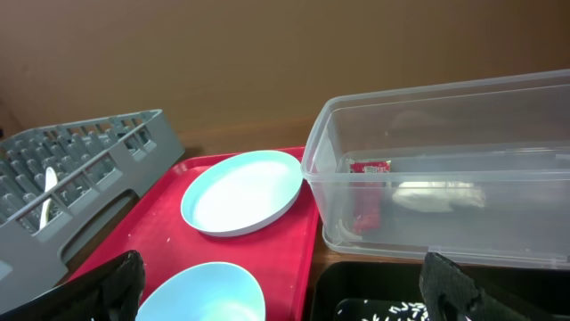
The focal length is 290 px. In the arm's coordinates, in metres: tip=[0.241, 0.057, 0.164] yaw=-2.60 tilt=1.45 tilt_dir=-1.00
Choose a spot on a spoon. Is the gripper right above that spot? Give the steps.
Spoon: at (44, 221)
Where the gripper would land: below the image
Gap right in the image ~ -0.347 m
Gap up in the image ~ 0.212 m
Image right, in the arm's axes = (cos(yaw), sin(yaw)) = (cos(-2.60), sin(-2.60)) = (-0.857, -0.516)
Image up, in the arm's axes = (-sin(yaw), cos(yaw)) = (0.516, -0.857)
Move = gap right * image right + gap up * image up = -0.347 * (-0.857, -0.516) + 0.212 * (0.516, -0.857) = (0.407, -0.003) m
Target = tip + move = (0.241, 0.057) + (0.407, -0.003) = (0.648, 0.054) m
Distance to move = sqrt(0.407**2 + (-0.003)**2) = 0.407 m
Lined up (within 0.02 m)? 0.407 >= 0.02, so no
